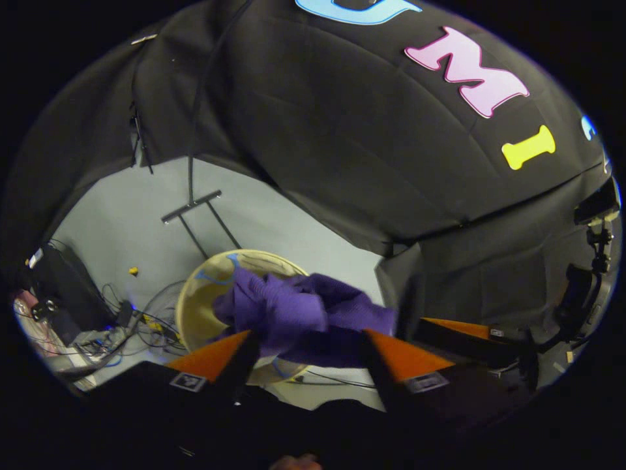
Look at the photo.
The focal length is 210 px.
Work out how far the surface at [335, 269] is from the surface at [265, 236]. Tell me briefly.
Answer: That's roughly 37.6 cm.
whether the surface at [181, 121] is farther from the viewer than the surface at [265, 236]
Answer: No
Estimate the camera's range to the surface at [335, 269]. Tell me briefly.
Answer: Roughly 98.2 cm from the viewpoint.
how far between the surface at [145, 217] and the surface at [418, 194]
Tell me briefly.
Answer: Just about 103.1 cm.
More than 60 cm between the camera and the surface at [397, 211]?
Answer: Yes
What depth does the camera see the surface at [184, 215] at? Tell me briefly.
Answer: It's 70.5 cm away.
